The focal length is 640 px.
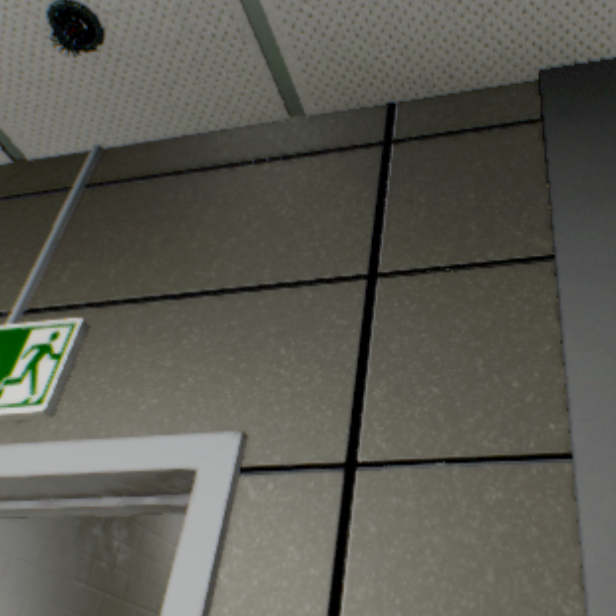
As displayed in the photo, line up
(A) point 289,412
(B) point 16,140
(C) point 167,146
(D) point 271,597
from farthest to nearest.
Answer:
1. (B) point 16,140
2. (C) point 167,146
3. (A) point 289,412
4. (D) point 271,597

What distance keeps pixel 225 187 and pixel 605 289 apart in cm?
114

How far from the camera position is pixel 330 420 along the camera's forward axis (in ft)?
4.38

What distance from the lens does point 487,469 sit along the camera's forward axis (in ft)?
3.74

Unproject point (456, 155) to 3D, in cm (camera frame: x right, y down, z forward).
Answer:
(41, -41, 172)

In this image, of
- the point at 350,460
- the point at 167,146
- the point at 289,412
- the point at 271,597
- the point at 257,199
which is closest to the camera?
the point at 271,597

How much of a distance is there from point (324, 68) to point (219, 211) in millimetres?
512

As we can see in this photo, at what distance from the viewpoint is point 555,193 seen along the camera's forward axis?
1.48 metres

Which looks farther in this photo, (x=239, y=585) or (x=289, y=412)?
(x=289, y=412)

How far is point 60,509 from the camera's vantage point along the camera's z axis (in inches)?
61.6

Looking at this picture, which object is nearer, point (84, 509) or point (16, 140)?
point (84, 509)

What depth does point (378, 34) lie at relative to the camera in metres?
1.81

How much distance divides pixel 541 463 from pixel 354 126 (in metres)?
1.21

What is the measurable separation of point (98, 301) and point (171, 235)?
0.88 ft

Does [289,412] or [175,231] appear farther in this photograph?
[175,231]

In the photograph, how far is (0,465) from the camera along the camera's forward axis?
1.51 m

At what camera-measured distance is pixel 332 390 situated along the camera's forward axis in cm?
138

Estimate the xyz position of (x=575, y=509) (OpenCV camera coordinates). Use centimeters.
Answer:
(47, 36, 103)

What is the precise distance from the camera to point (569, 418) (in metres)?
1.12

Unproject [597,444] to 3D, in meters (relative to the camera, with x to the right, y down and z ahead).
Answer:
(0.53, 0.25, 1.06)

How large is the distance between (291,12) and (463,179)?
0.65 metres

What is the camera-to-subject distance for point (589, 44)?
170 cm

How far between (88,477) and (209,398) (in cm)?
30
